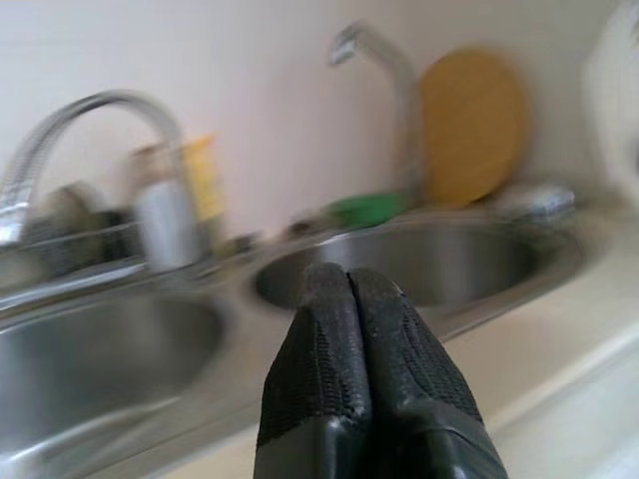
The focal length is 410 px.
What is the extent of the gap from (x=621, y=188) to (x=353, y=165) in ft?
1.486

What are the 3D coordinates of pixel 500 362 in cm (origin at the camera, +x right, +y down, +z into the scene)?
(10.7, 7.5, 24.5)

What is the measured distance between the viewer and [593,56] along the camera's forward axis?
1.835 ft

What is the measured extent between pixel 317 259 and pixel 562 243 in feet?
1.173

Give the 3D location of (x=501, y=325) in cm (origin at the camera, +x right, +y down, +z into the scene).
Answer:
(12.7, 6.3, 28.9)

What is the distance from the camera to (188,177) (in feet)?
2.035

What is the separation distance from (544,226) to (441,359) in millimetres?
562

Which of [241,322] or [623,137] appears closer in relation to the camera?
[241,322]

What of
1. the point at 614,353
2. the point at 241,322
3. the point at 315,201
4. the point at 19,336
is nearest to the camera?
the point at 614,353

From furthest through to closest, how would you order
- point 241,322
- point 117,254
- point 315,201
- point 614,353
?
point 315,201
point 117,254
point 241,322
point 614,353

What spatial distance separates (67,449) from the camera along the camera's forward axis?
1.585 ft

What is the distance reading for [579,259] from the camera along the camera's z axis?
39.9cm

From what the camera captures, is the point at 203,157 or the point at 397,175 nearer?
the point at 203,157

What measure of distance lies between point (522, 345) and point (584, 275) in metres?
0.143

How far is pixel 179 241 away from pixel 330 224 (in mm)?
284

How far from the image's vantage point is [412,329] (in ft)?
0.227

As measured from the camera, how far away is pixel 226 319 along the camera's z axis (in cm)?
43.9

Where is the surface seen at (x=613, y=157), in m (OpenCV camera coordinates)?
(0.383, -0.106, 0.535)

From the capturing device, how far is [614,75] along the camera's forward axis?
1.782ft

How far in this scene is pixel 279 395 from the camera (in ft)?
0.215

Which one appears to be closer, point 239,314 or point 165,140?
point 239,314

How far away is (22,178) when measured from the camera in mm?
393

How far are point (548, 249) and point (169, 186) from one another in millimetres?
513
